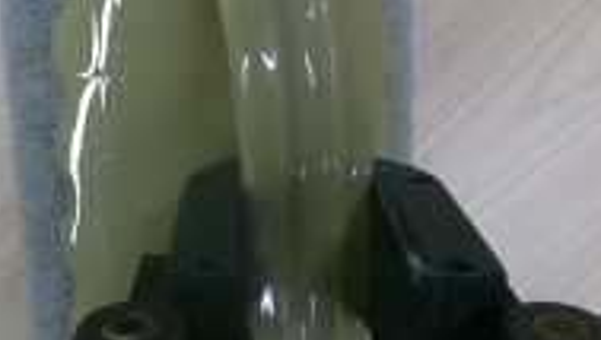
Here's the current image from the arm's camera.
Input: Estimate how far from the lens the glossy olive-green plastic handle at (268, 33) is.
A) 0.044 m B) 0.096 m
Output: B) 0.096 m
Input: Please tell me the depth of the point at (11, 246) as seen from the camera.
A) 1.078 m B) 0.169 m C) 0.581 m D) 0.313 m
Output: B) 0.169 m
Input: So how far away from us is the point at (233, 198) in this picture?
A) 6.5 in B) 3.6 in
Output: B) 3.6 in
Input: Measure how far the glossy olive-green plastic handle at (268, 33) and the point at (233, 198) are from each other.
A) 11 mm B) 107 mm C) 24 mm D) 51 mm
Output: C) 24 mm
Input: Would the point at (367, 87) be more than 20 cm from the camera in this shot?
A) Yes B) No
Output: B) No
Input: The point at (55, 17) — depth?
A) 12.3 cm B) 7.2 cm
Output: A) 12.3 cm
